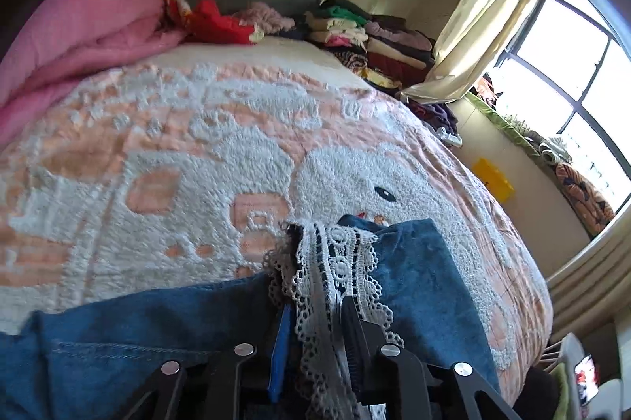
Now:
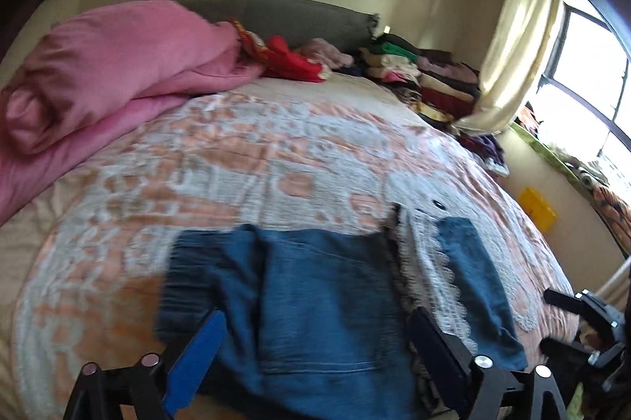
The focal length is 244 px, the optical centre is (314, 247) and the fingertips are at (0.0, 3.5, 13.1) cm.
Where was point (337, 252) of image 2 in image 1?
[176, 343]
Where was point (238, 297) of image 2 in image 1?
out of view
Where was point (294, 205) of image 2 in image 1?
[141, 232]
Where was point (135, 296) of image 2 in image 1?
out of view
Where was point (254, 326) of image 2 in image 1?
out of view
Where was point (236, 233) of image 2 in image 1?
[24, 336]
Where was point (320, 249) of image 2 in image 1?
[145, 345]
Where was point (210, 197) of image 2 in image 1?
[45, 233]
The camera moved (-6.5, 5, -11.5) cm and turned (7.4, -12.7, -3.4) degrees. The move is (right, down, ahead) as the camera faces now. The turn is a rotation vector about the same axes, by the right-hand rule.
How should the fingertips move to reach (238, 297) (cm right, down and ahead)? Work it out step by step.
Match in image 1: out of view, so can't triangulate
Depth ≈ 14.0 cm
Right of the camera ≈ -4.6 cm
Down from the camera ≈ 3.0 cm
Offset = (right, down, depth) − fingertips = (-4.6, 3.0, 14.0) − (0.0, 3.5, 13.1) = (-4.6, -0.5, 0.9) cm
Is that point where the fingertips would close? maybe
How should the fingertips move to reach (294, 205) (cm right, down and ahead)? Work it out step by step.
Match in image 1: (141, 232)
Lens distortion: too large to triangulate
Depth ≈ 27.9 cm
Right of the camera = (x − centre x) × depth ÷ focal length = (294 − 314) × 27.9 ÷ 244 = -2.3 cm
Down from the camera = (y − centre y) × depth ÷ focal length = (205 − 247) × 27.9 ÷ 244 = -4.8 cm
Offset = (right, down, depth) − fingertips = (-2.3, -4.8, 27.9) − (0.0, 3.5, 13.1) = (-2.3, -8.3, 14.8) cm
Is that point where the fingertips would close? no
